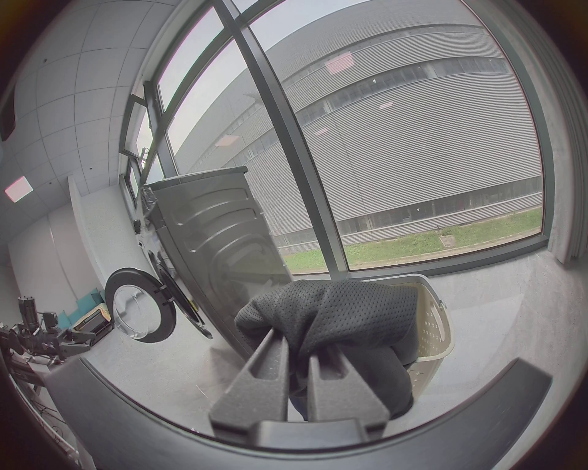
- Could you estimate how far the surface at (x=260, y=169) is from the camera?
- The camera is 101.2 cm from the surface at (x=260, y=169).
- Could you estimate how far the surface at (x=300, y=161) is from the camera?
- The camera is 74.4 cm from the surface at (x=300, y=161).
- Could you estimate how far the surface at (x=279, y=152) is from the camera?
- The camera is 89.6 cm from the surface at (x=279, y=152).
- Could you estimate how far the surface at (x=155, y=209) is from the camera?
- The camera is 32.3 cm from the surface at (x=155, y=209).
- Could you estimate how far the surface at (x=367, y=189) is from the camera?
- The camera is 79.0 cm from the surface at (x=367, y=189).
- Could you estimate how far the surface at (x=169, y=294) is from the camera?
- The camera is 66.4 cm from the surface at (x=169, y=294).
